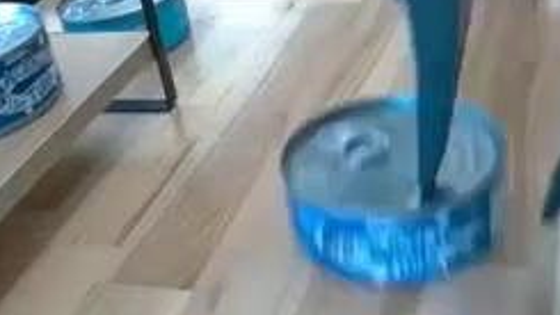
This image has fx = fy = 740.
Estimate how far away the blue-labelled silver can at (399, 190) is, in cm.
26.7
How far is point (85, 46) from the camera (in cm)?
39.1
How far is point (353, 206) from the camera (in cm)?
26.5
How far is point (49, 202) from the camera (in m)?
0.36
